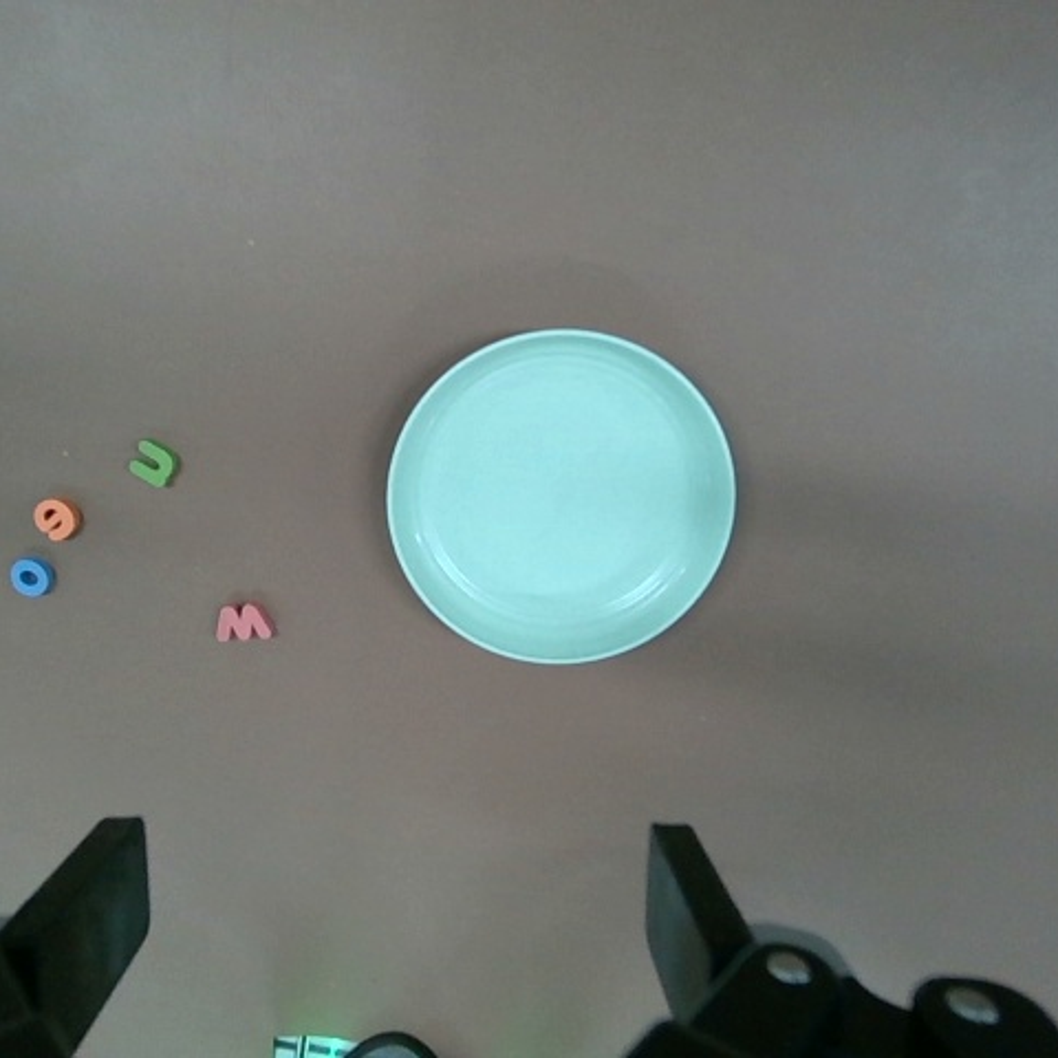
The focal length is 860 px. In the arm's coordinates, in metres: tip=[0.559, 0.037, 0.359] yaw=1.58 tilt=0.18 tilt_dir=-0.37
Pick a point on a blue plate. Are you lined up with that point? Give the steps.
Blue plate: at (560, 479)
Where the gripper would land: (476, 467)
Error right in the image ≈ 0.049 m
Error up in the image ≈ -0.007 m
Image right, in the arm's axes = (cos(yaw), sin(yaw)) = (cos(1.58), sin(1.58)) = (-0.009, 1.000)
Image up, in the arm's axes = (-sin(yaw), cos(yaw)) = (-1.000, -0.009)
Move = error right × image right + error up × image up = 0.049 × (-0.009, 1.000) + (-0.007) × (-1.000, -0.009) = (0.007, 0.049) m
Target = tip + move = (0.559, 0.037) + (0.007, 0.049) = (0.566, 0.086) m
Length of the move = √(0.007² + 0.049²) = 0.049 m
Lined up (within 0.02 m)? 0.049 ≥ 0.02, so no
